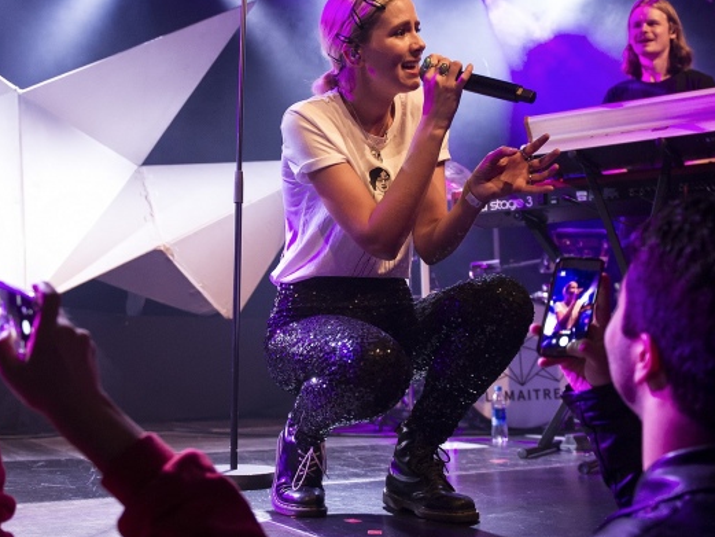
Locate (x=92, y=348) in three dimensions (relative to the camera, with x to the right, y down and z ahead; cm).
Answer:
(-21, 6, 76)

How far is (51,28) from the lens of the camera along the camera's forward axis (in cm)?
558

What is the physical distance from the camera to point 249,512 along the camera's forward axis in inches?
30.9

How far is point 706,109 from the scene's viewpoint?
9.10 ft

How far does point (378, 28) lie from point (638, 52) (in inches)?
80.6

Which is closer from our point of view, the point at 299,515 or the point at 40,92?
the point at 299,515

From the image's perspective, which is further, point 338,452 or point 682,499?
point 338,452

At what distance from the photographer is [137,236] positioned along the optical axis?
5.16 meters

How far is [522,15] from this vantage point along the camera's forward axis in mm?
6914

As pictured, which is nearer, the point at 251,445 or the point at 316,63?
the point at 251,445

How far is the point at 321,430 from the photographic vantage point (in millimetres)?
2412

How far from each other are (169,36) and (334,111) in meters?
3.02

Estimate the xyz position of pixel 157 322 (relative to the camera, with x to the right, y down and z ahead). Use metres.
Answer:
(-1.23, 0.33, 5.72)

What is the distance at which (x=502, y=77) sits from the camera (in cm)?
693

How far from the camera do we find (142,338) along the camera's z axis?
5654mm

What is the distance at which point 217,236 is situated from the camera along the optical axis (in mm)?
5373

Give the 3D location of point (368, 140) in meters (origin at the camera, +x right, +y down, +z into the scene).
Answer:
(0.03, -0.36, 2.56)

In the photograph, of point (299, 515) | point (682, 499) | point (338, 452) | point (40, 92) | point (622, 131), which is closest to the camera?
point (682, 499)

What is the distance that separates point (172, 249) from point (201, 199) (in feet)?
1.36

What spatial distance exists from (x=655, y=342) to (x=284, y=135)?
171 cm

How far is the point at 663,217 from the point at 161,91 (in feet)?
15.0

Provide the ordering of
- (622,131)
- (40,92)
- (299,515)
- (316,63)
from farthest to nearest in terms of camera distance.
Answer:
(316,63), (40,92), (622,131), (299,515)

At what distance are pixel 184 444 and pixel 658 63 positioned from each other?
289 cm
